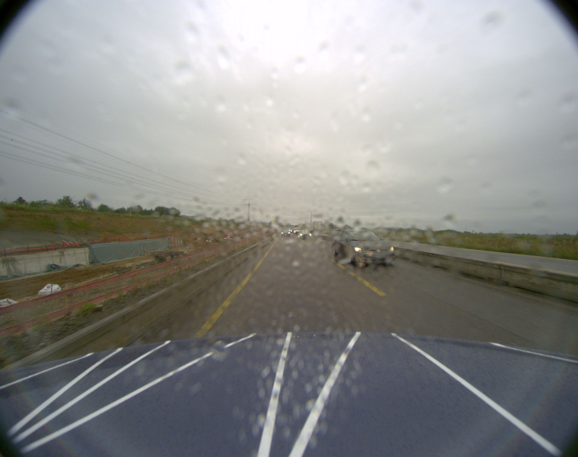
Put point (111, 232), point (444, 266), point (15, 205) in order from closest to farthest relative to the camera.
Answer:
point (444, 266) → point (15, 205) → point (111, 232)

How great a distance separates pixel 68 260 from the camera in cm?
2669

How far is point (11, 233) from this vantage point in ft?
81.5

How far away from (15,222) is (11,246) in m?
5.63

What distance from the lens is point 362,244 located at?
8.94 meters

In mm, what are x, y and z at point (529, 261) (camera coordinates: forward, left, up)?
(9157, -10798, -1388)

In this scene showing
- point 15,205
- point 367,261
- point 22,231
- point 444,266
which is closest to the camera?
point 444,266

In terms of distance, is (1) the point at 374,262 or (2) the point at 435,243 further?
(2) the point at 435,243

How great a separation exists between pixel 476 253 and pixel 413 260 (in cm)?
643

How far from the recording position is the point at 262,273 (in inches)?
305

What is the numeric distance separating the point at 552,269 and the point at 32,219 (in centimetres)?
5084

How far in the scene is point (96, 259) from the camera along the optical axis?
3046cm

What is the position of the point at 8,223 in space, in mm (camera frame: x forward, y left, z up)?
(25602, 35569, 865)

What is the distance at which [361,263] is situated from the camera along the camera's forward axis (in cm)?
887

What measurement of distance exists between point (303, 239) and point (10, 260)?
3193 cm

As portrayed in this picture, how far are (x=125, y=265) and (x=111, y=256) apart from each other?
7.32 meters

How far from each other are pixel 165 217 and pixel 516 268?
72947 millimetres

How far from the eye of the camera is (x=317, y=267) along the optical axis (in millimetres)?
8630

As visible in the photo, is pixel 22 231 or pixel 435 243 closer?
pixel 435 243

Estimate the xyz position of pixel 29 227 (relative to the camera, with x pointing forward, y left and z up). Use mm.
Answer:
(27148, 34924, 509)

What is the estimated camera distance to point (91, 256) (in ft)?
97.4

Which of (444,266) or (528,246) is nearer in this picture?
(444,266)

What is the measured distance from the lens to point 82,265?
92.1 feet
